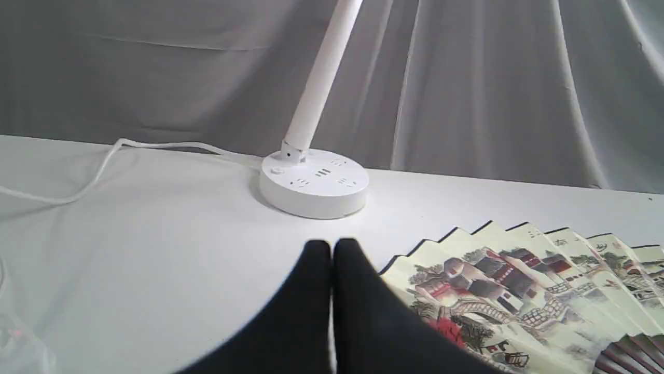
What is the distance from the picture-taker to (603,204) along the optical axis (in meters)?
0.732

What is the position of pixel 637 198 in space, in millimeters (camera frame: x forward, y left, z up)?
(776, -512, -64)

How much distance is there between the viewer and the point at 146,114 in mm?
1158

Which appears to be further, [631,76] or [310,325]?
[631,76]

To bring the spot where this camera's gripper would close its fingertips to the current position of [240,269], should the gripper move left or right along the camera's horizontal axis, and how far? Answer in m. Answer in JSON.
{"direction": "left", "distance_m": 0.086}

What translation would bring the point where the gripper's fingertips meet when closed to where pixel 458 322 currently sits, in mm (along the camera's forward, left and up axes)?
(296, -116, -115)

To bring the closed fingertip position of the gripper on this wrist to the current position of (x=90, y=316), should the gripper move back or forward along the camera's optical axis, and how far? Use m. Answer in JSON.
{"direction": "forward", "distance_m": 0.260}

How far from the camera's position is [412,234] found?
56.7 centimetres

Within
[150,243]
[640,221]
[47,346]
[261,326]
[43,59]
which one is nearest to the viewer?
[261,326]

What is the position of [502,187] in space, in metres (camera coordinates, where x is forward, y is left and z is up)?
(0.743, -0.279, -0.044)

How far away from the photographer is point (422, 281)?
0.471m

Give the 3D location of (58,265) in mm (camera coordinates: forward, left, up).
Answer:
(431, 245, -97)

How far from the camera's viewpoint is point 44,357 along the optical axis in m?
0.328

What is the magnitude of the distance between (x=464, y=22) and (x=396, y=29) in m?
0.178

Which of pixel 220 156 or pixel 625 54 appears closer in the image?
pixel 220 156

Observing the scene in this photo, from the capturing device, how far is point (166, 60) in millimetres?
1115

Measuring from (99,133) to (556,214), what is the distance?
1.033m

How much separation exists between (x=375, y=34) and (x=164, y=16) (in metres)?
0.488

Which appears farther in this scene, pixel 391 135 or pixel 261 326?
pixel 391 135

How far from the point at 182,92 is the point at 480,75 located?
2.469 feet

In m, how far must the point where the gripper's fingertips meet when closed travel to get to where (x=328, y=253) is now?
0.018

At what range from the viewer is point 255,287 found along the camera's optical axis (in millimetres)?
441

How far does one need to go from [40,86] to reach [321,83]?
885 mm

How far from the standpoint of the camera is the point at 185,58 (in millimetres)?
1117

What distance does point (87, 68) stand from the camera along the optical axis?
111.2 centimetres

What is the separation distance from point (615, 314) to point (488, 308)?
130 millimetres

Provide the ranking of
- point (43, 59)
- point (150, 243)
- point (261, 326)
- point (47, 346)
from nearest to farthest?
point (261, 326) < point (47, 346) < point (150, 243) < point (43, 59)
